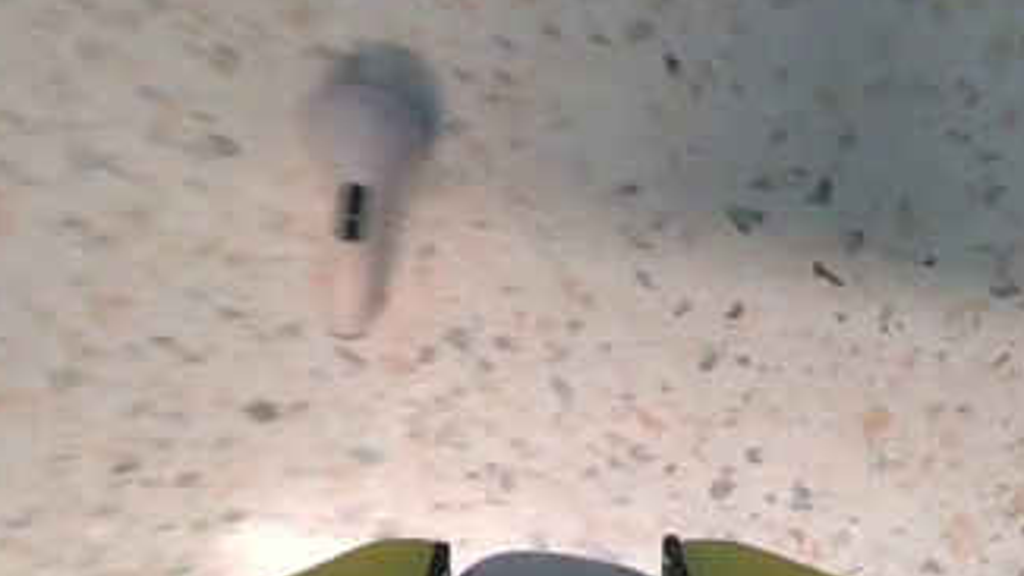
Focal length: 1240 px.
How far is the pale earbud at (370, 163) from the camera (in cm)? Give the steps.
Real size ~ 2.9 cm
Opposite edges: (361, 82), (385, 295)
Apparent size = sqrt((385 - 361)**2 + (295 - 82)**2) = 214 px
Depth = focal length * real size / apparent size = 1240 * 2.9 / 214 = 16.8 cm
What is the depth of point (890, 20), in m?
0.15
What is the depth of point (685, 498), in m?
0.16
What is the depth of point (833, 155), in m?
0.15
